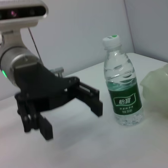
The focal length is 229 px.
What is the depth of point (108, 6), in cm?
86.7
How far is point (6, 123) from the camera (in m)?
0.609
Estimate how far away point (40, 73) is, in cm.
34.2
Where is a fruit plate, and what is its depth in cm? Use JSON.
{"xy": [160, 84], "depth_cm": 54.0}
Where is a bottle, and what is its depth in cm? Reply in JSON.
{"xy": [122, 87], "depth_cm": 42.1}
